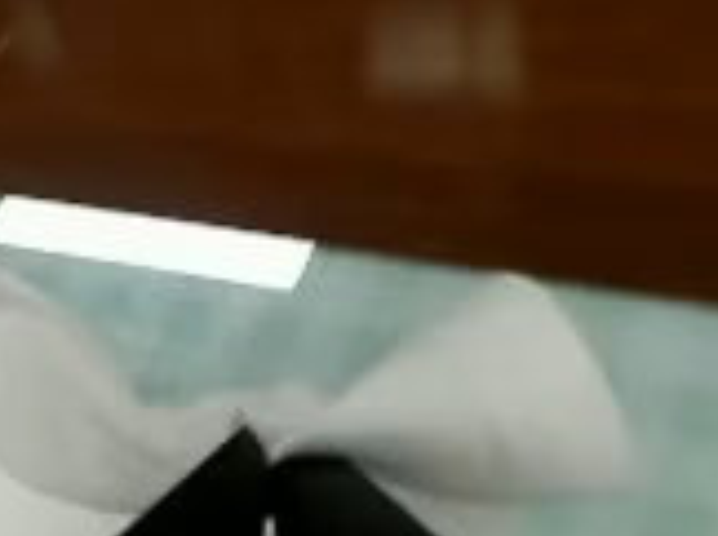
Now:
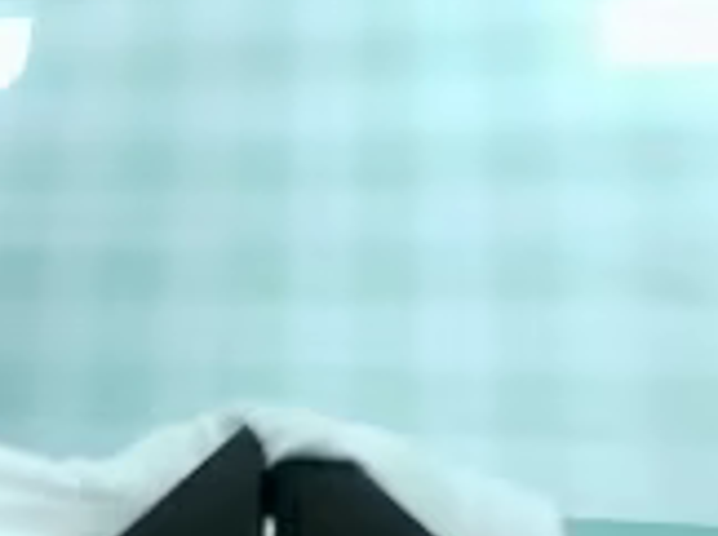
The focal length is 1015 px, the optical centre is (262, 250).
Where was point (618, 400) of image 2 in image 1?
out of view
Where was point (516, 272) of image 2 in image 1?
out of view
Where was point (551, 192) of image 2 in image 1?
out of view
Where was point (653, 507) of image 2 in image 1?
out of view
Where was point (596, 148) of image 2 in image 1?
out of view
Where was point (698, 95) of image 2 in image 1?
out of view
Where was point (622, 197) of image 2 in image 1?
out of view
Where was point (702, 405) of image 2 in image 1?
out of view
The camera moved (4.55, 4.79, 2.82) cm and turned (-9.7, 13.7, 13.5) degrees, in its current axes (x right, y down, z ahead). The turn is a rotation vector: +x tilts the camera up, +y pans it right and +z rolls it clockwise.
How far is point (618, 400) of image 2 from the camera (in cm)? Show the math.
Match in image 1: out of view, so can't triangulate
Depth by eye ≈ 56.1 cm
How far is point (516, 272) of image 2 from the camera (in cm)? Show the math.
Match in image 1: out of view, so can't triangulate
Depth by eye ≈ 60.4 cm
